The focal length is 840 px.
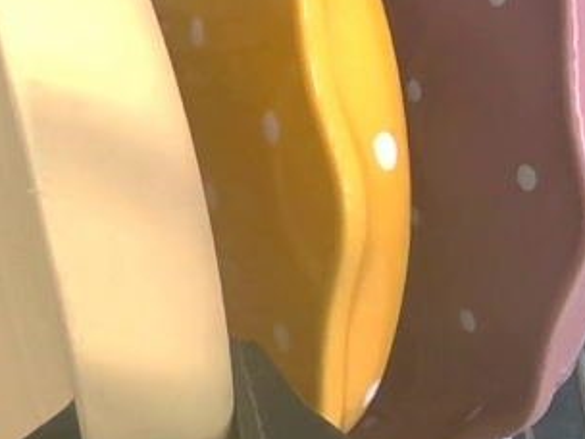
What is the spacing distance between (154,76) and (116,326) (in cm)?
3.0

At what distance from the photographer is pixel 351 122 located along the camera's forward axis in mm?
143

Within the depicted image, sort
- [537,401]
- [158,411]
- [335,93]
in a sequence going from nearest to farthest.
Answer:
1. [158,411]
2. [537,401]
3. [335,93]

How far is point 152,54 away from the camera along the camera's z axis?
9.7cm

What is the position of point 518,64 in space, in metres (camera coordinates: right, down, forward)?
(0.047, -0.033, 0.185)

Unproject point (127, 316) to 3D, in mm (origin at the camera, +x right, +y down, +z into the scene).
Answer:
(-18, 10, 88)

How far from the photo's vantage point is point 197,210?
9.8 centimetres

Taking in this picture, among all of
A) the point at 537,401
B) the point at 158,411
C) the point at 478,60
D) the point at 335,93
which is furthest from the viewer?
the point at 478,60

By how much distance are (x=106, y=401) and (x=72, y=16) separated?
0.042 metres

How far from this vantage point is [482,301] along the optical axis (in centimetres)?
20.6

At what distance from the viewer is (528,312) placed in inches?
7.41

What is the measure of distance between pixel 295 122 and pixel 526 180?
0.207ft

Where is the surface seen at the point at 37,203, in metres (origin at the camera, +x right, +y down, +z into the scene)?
(-0.026, -0.002, 0.084)

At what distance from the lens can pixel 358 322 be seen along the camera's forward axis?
154 millimetres

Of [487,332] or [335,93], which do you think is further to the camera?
[487,332]

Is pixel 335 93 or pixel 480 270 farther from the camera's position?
pixel 480 270

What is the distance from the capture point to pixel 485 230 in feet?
0.668

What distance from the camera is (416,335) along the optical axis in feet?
0.757

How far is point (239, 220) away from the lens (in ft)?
0.659

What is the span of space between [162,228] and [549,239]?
0.111 m

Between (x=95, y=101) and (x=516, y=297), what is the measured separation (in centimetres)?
12.9

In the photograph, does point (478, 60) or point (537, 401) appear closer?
point (537, 401)
